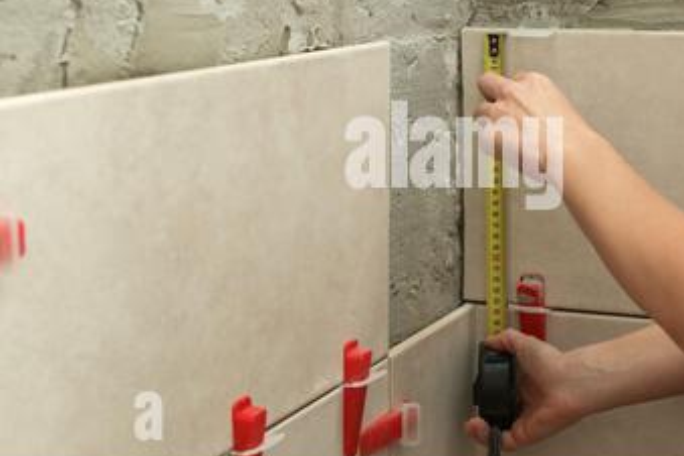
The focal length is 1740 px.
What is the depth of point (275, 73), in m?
1.460
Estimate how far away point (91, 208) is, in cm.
129.6
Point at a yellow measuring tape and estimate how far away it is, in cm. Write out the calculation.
Position in the image: (495, 214)
Edges: (495, 35), (497, 333)
Apparent size = √((497 - 495)² + (333 - 35)²) = 298 px
Physical size ≈ 31.5 cm
Distance = focal length · physical size / apparent size = 1740 · 31.5 / 298 = 183.9 cm
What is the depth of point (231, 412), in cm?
144.9
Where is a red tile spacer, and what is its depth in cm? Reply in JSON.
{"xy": [354, 394], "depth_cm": 159.5}
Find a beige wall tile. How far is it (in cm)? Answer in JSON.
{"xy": [642, 132], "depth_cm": 176.9}
